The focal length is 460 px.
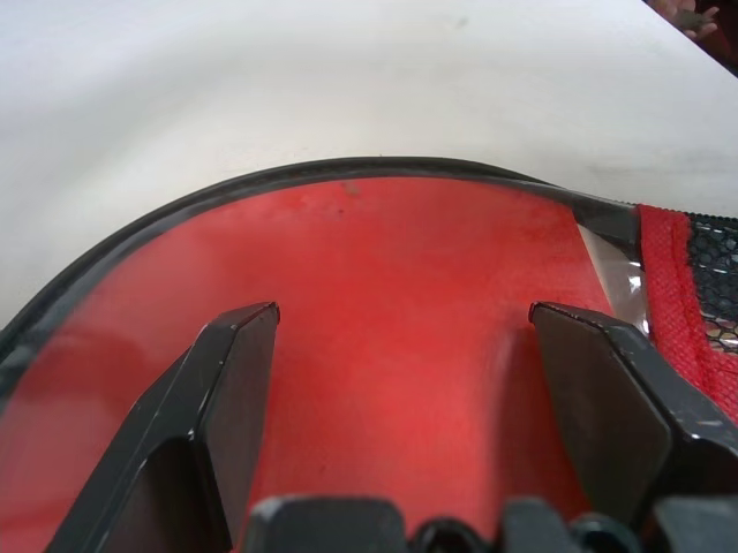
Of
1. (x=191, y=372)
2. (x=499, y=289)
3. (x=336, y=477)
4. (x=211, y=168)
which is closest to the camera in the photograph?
(x=191, y=372)

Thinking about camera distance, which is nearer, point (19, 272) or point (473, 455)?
point (473, 455)

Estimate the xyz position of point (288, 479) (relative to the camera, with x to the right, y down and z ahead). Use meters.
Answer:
(-0.016, 0.040, 0.090)

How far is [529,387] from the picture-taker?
3.96 inches

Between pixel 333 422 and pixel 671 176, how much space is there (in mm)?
140

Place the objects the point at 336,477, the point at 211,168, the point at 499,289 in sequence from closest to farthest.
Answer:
the point at 336,477, the point at 499,289, the point at 211,168

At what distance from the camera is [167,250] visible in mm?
123

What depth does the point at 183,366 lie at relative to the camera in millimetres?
67

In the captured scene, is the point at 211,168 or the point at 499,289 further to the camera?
the point at 211,168

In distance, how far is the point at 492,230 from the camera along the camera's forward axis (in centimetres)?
12.5

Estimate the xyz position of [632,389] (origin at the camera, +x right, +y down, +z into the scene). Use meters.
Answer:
(0.038, 0.016, 0.066)

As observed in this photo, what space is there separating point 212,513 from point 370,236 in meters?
0.079

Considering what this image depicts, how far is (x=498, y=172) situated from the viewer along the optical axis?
0.143 m

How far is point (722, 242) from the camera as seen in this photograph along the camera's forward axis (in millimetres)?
112

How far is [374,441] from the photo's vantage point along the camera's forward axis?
9.3 cm

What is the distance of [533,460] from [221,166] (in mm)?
132

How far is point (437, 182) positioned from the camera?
0.138 metres

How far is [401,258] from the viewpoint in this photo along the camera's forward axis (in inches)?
4.75

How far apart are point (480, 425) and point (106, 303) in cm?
9.4

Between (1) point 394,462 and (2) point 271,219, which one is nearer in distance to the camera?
(1) point 394,462

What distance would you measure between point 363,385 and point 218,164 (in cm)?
10.1

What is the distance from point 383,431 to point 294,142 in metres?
0.115

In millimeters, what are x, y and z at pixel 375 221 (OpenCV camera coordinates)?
(2, -16, 129)
